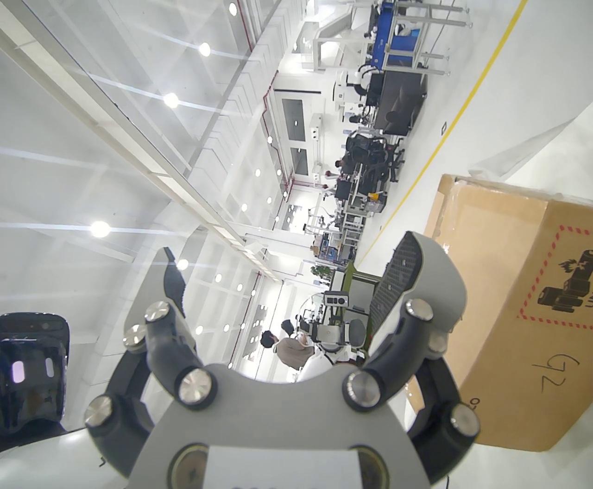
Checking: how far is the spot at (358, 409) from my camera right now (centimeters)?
The depth is 5.2 centimeters.
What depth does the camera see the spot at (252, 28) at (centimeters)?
I'd estimate 433.9 centimeters.
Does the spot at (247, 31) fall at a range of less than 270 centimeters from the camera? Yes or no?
No.
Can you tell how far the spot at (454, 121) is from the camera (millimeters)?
That's 2220 millimeters.
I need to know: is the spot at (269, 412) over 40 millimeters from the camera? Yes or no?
Yes.
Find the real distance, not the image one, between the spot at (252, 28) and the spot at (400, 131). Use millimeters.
The distance is about 3709 millimeters.
